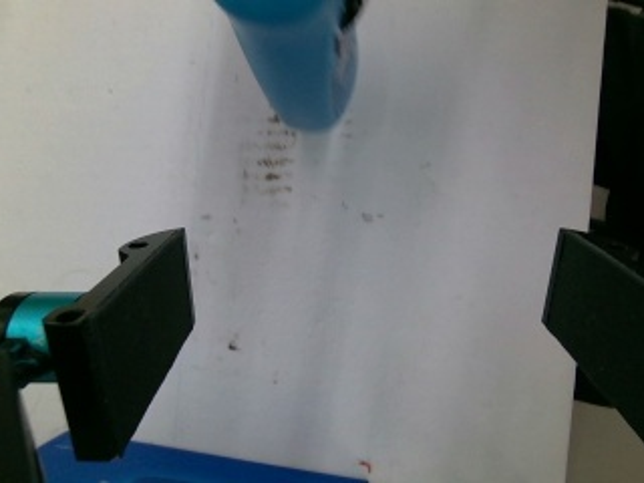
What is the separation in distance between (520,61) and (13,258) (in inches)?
17.00

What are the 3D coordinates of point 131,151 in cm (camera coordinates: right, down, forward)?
(-15.3, -7.2, 35.3)

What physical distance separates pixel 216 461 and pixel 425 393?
168 millimetres

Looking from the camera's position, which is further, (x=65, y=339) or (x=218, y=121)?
(x=218, y=121)

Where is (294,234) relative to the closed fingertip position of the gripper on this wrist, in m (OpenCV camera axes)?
(-0.033, -0.013, 0.225)

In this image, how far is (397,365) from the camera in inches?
12.96

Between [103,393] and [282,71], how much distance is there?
20.3cm

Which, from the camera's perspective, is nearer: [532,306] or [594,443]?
[532,306]

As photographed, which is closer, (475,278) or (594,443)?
(475,278)

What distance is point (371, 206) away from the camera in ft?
1.093

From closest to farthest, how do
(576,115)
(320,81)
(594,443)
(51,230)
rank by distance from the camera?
(320,81)
(576,115)
(51,230)
(594,443)

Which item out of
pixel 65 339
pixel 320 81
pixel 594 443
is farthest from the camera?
pixel 594 443

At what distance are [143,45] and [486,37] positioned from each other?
0.270 metres

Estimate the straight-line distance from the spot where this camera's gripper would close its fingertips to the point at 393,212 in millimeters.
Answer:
224

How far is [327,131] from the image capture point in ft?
1.105

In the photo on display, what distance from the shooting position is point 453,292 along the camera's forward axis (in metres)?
0.326

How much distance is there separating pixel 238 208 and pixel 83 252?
13.3 centimetres

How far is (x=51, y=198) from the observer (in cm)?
35.9

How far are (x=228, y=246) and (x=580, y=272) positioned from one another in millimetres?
283

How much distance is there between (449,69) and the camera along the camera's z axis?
33.0 cm

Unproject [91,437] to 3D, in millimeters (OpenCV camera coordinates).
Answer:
(-38, 32, 72)

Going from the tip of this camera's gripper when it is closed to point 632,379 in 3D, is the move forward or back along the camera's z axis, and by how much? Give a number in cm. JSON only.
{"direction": "back", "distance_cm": 3.7}

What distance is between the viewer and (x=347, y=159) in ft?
1.101

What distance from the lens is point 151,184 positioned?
0.351 metres

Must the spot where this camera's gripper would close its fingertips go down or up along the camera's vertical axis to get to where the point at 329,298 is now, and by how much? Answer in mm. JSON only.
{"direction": "down", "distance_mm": 36}

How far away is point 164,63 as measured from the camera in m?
0.353

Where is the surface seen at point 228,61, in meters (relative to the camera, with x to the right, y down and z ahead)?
(-0.074, -0.143, 0.347)
